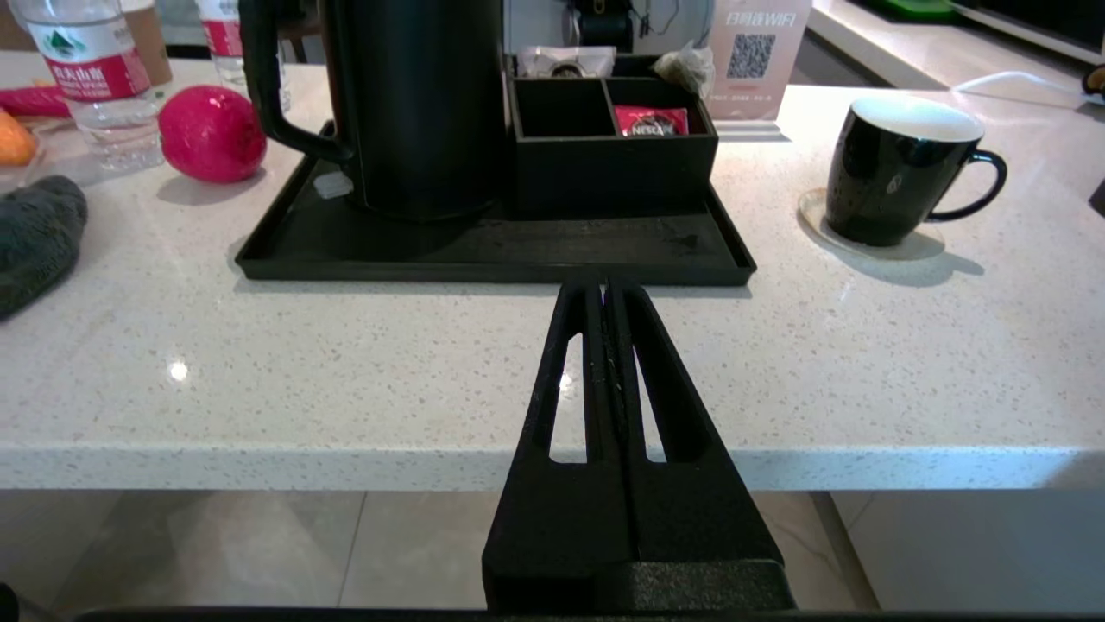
Checking the tea bag against the black cup, the farther from the camera turns out to be the tea bag.
The true width of the tea bag is 1.8 inches.
The estimated depth of the matte black kettle from the camera is 15.2 inches.
